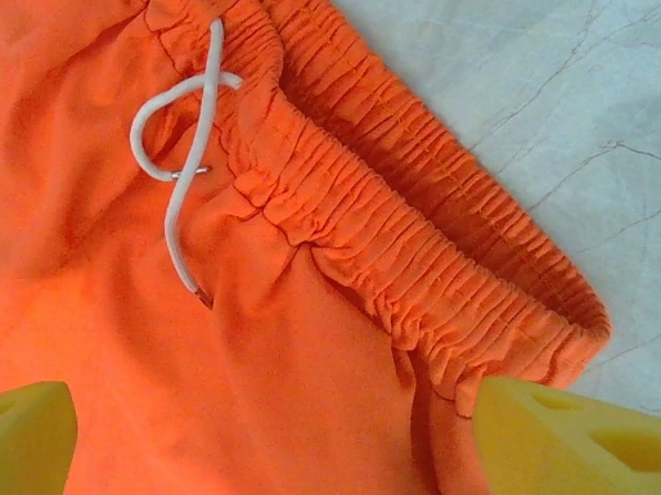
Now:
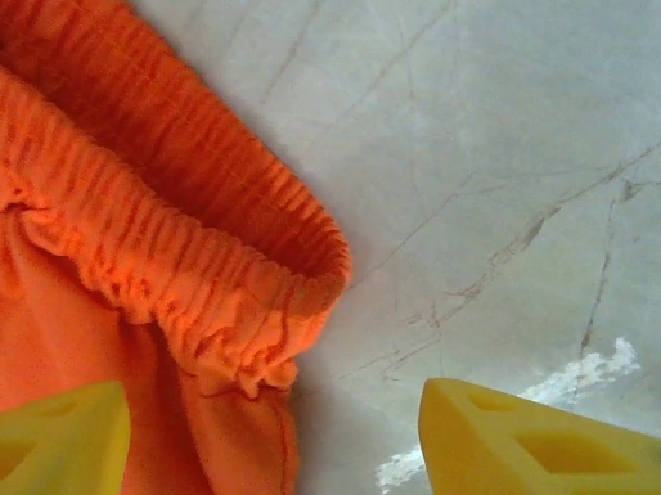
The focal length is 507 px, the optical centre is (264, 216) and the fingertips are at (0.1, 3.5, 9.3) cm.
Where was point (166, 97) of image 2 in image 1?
[449, 173]
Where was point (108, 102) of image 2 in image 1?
[394, 171]
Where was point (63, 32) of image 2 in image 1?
[364, 118]
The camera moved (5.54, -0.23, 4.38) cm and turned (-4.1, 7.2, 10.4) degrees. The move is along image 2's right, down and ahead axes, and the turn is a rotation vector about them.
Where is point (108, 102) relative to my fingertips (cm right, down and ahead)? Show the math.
Same point in image 1: (394, 171)
Lens distortion: small
Corrected for the turn = (394, 171) rotated by (4.1, -7.2, -10.4) degrees = (316, 119)
Parallax in x = 316 − 108 = 208 px
Pixels from centre = 316 − 264 = 52 px
Depth = (focal length × move right − pixels from centre × move ahead) / parallax = (507 × 5.54 − 52 × 4.38) / 208 = (2808.78 − 227.76) / 208 = 2581.02 / 208 = 12.4 cm
Right of the camera = (x − centre x) × depth / focal length = (108 − 264) × 12.4 / 507 = -3.8 cm
Down from the camera = (y − centre y) × depth / focal length = (102 − 216) × 12.4 / 507 = -2.8 cm
Offset = (right, down, depth) − fingertips = (-3.8, -2.8, 12.4) − (0.1, 3.5, 9.3) = (-3.9, -6.3, 3.1) cm
Between the fingers? no
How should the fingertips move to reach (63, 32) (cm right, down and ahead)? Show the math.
Same point in image 1: (364, 118)
Lens distortion: small
Corrected for the turn = (364, 118) rotated by (4.1, -7.2, -10.4) degrees = (278, 71)
Parallax in x = 278 − 63 = 215 px
Pixels from centre = 278 − 264 = 14 px
Depth = (focal length × move right − pixels from centre × move ahead) / parallax = (507 × 5.54 − 14 × 4.38) / 215 = (2808.78 − 61.32) / 215 = 2747.46 / 215 = 12.8 cm
Right of the camera = (x − centre x) × depth / focal length = (63 − 264) × 12.8 / 507 = -5.1 cm
Down from the camera = (y − centre y) × depth / focal length = (32 − 216) × 12.8 / 507 = -4.6 cm
Offset = (right, down, depth) − fingertips = (-5.1, -4.6, 12.8) − (0.1, 3.5, 9.3) = (-5.2, -8.1, 3.5) cm
Between the fingers? no
